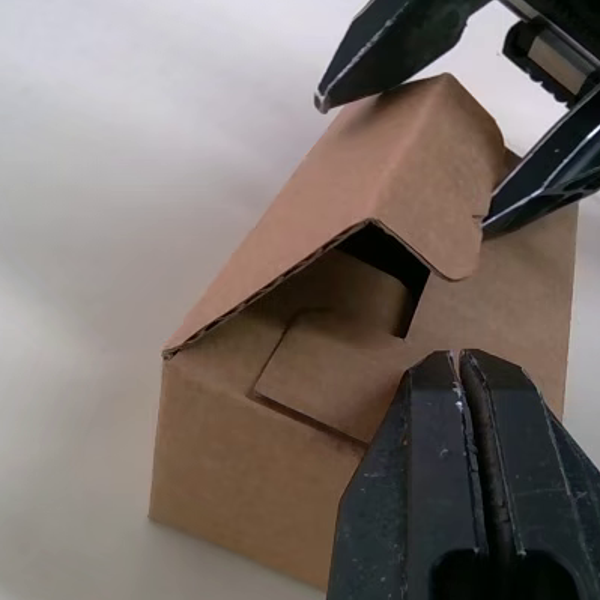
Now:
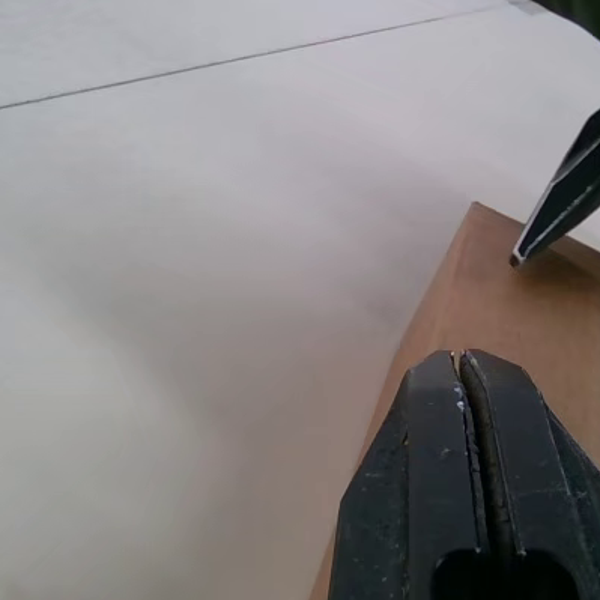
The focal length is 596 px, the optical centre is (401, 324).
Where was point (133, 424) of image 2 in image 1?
[6, 353]
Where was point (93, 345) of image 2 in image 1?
out of view
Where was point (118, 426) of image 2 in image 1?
out of view
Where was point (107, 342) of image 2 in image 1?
out of view
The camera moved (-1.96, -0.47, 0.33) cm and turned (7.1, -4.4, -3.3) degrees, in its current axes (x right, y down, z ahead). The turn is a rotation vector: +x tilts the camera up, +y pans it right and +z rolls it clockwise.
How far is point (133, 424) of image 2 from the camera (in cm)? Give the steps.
In image 1: (6, 353)
Lens distortion: too large to triangulate
Estimated depth ~ 14.3 cm
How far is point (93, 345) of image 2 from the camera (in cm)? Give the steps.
In image 1: out of view, so can't triangulate
Estimated depth ~ 15.4 cm
